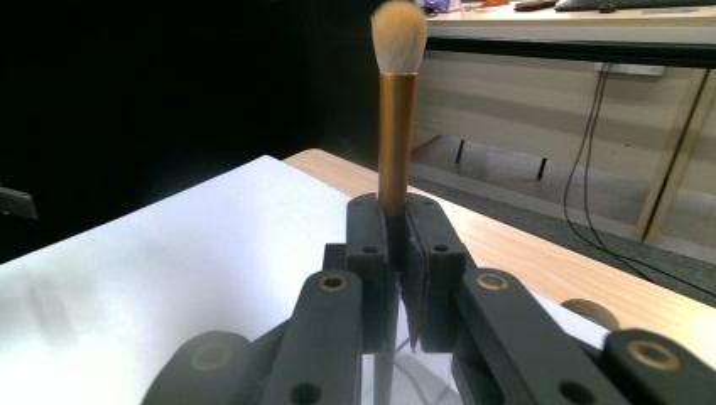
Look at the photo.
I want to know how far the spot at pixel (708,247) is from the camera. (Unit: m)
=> 1.244 meters
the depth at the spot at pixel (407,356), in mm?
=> 284 millimeters
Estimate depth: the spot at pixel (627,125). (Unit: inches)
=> 46.3 inches
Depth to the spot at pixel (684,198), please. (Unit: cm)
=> 146.4 centimeters
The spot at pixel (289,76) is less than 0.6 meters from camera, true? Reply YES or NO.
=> NO
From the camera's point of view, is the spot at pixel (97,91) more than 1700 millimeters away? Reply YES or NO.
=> NO
